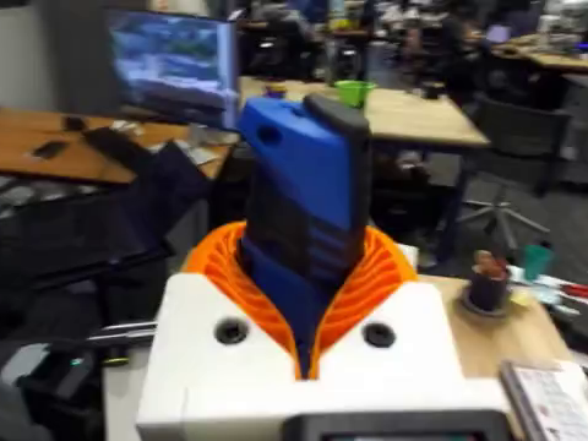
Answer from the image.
**Is the spot at pixel x=493, y=341 nearer to the camera than the spot at pixel x=97, y=30, or the other way round?**
The spot at pixel x=493, y=341, I think.

**What's the distance between the spot at pixel x=493, y=341 and the spot at pixel x=21, y=130?**
Straight line: 1.84m.

**How much farther than the spot at pixel x=156, y=216 is the spot at pixel x=448, y=134 from the camera?**
1.35m farther.

**Work out how far the spot at pixel x=132, y=34 is from the spot at pixel x=448, y=134.**
I get 1.68m.

